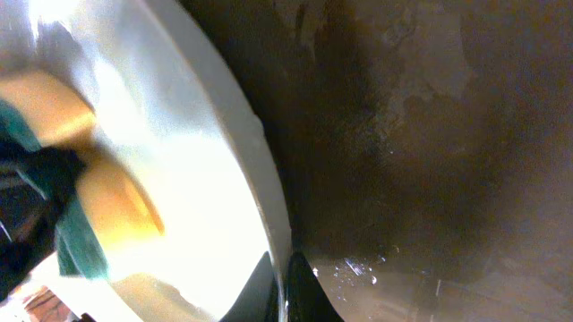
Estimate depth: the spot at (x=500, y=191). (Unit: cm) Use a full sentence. The spot at (x=500, y=191) sits 6.1 cm from the camera.
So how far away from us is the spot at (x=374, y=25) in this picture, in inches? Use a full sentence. From the lens, the spot at (x=374, y=25) is about 2.4 in away.
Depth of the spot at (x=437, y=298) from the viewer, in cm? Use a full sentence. The range from the camera to the spot at (x=437, y=298) is 8.0 cm.
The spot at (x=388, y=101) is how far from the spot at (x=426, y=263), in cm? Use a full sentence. From the spot at (x=426, y=263) to the spot at (x=388, y=101) it is 4.5 cm.
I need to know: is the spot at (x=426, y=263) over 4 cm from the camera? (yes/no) yes
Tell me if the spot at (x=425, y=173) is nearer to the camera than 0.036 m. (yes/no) no
